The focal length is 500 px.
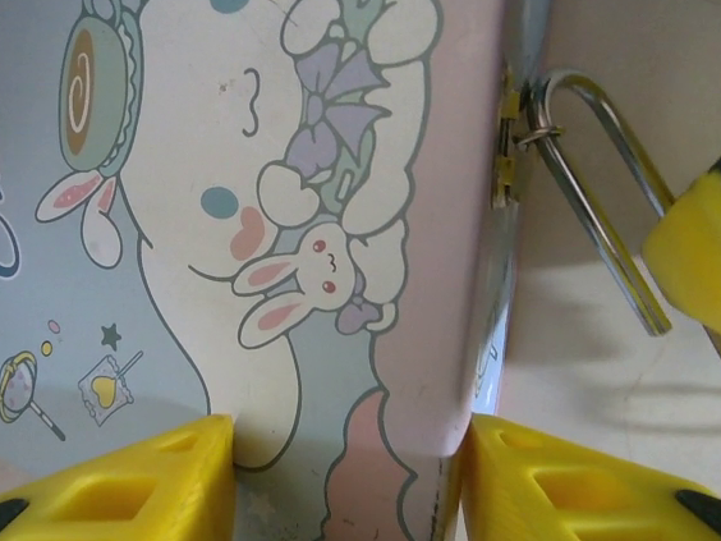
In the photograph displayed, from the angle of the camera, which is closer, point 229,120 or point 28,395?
point 229,120

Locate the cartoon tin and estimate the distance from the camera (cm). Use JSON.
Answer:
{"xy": [214, 206], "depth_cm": 8.6}

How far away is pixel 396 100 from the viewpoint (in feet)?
0.235

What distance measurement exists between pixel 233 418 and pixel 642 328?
101mm

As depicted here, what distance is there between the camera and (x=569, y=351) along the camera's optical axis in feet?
0.445

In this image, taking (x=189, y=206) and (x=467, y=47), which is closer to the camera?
(x=467, y=47)

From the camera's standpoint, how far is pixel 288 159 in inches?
3.12

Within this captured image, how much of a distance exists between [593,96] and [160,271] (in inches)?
4.24

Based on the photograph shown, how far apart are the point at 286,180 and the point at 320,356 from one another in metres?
0.029

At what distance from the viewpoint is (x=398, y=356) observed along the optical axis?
7.6 cm

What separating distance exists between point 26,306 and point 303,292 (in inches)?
2.83

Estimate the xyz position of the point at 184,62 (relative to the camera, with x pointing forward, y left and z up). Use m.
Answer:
(0.085, 0.031, 0.036)

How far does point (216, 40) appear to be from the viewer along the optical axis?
0.268ft

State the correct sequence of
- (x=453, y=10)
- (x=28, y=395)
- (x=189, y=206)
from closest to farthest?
1. (x=453, y=10)
2. (x=189, y=206)
3. (x=28, y=395)

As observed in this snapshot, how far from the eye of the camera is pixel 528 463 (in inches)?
2.88

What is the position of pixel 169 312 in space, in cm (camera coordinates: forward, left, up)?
(9.2, 3.6, -0.8)

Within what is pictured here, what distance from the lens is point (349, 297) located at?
3.07 inches

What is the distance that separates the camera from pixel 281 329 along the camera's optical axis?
0.083 meters
